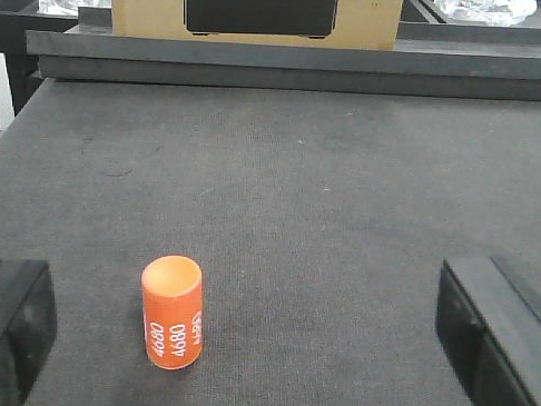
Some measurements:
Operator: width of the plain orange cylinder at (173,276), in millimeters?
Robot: Around 44 mm across.
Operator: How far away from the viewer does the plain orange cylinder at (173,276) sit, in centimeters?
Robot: It's about 41.6 cm away.
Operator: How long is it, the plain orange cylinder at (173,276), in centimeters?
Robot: around 8.8 cm
